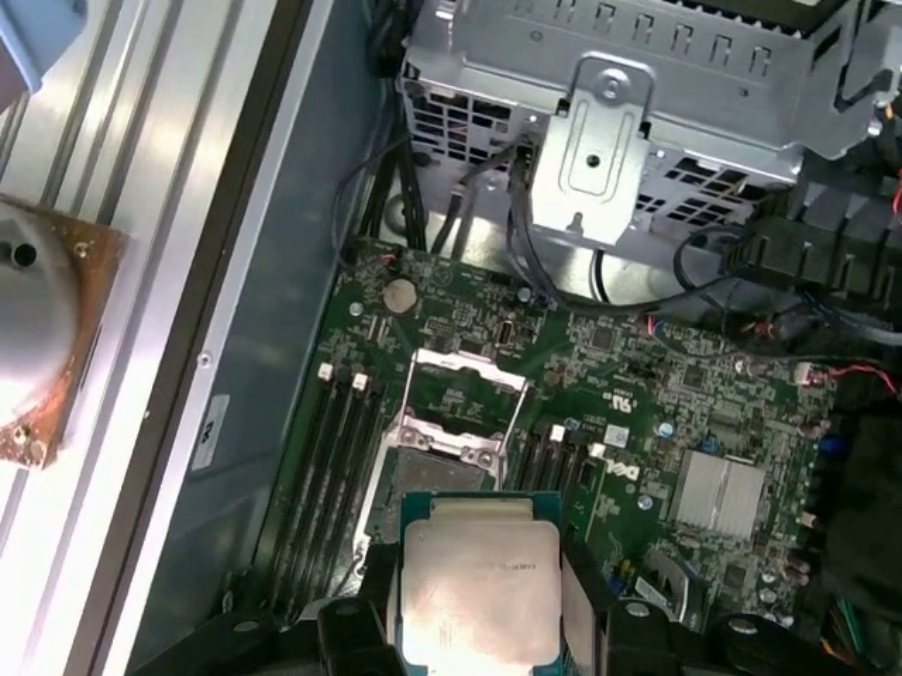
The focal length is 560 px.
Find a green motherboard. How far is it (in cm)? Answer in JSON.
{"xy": [678, 457], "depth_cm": 32.8}
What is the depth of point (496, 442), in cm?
31.9
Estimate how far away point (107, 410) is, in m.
0.35
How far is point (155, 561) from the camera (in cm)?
17.9
